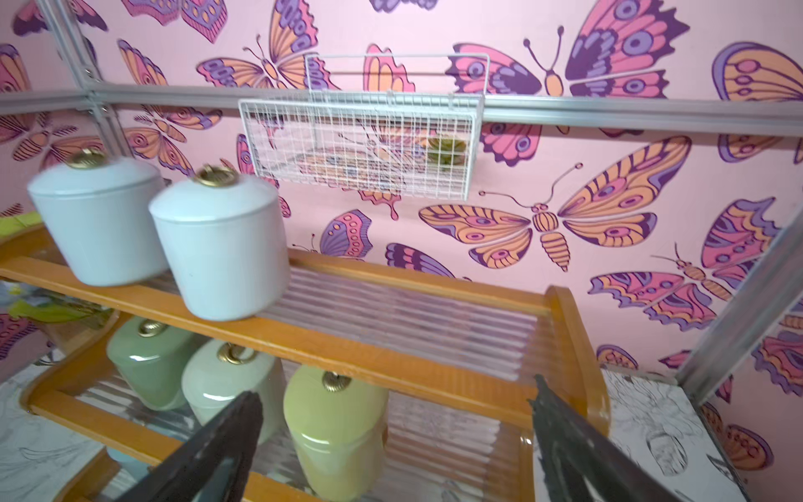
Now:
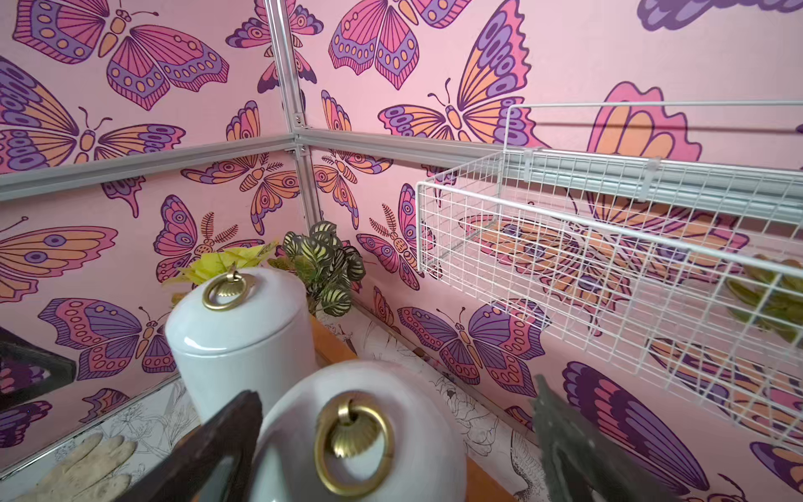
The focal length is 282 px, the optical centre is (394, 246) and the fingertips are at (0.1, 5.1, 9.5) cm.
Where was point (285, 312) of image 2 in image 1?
[141, 174]
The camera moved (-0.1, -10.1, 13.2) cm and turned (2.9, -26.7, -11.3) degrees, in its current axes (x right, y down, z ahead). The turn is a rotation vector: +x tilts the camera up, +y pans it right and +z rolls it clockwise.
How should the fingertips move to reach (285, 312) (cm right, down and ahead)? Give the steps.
Same point in image 1: (141, 174)
Lens distortion: small, but non-square pixels can throw off triangulation
Depth by eye ≈ 16.0 cm
Right of the camera ≈ -6.2 cm
Down from the camera ≈ 3.5 cm
Offset = (right, down, depth) - fingertips = (-6.2, 3.5, 16.0) - (0.1, 5.1, 9.5) = (-6.3, -1.6, 6.5) cm
Between the fingers? no
